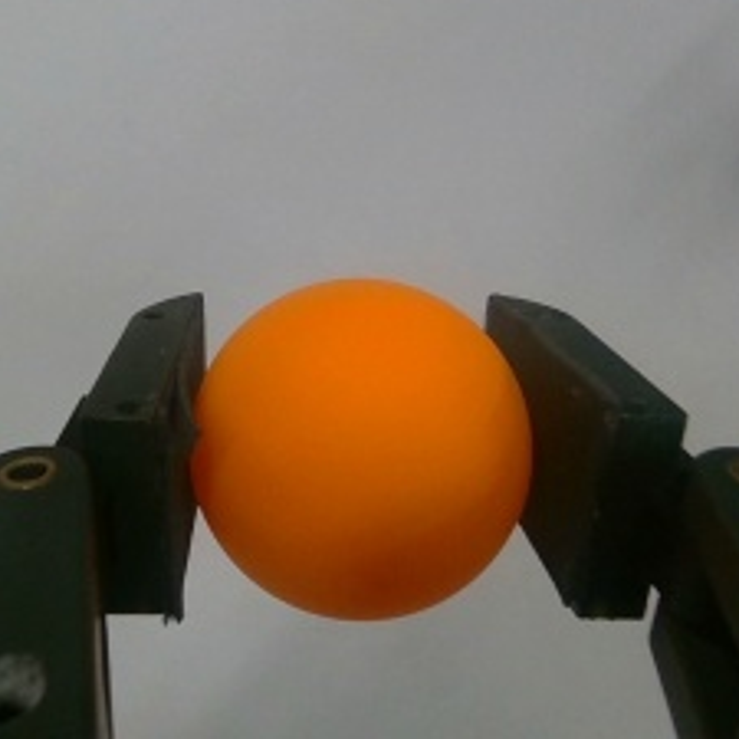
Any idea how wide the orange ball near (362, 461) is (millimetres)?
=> 42
